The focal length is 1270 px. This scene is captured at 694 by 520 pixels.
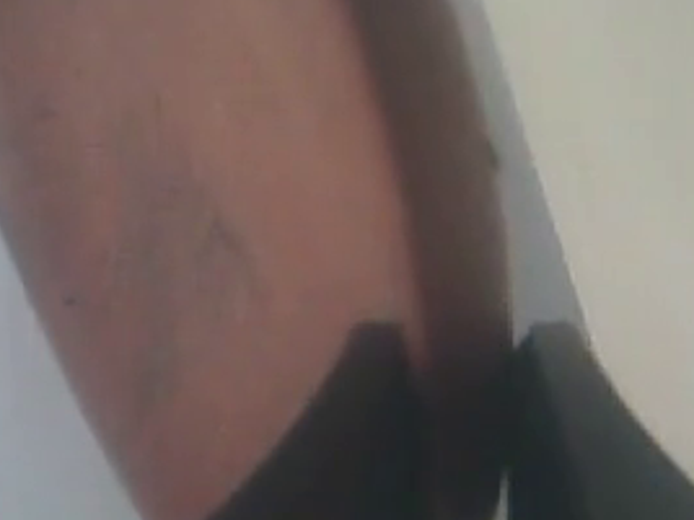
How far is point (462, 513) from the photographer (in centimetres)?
11.1

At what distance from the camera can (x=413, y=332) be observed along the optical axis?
4.25 inches

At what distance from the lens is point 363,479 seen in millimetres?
90

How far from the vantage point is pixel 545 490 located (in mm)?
95

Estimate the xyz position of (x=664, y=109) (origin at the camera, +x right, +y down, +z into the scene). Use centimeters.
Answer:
(11.9, -5.6, 46.6)

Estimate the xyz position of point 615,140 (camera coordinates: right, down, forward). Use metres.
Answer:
(0.106, -0.047, 0.498)

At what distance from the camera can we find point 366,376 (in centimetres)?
10.5

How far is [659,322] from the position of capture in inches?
19.84

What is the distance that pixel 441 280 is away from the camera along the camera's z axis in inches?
4.22

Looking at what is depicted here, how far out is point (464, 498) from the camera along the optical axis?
111mm

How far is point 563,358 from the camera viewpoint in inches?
4.26
